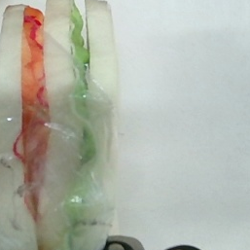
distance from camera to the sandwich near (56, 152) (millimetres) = 130
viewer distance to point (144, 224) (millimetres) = 318
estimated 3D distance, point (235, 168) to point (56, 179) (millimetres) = 214
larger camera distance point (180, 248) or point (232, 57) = point (232, 57)
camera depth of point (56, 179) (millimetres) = 124
